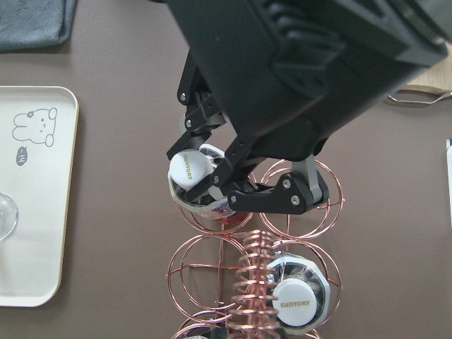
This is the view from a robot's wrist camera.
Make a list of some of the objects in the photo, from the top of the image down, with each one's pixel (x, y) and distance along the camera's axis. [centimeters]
- gray cloth: [25, 24]; 50.5 cm
- white tray: [38, 124]; 48.2 cm
- clear glass: [8, 210]; 45.6 cm
- copper wire rack: [249, 314]; 30.0 cm

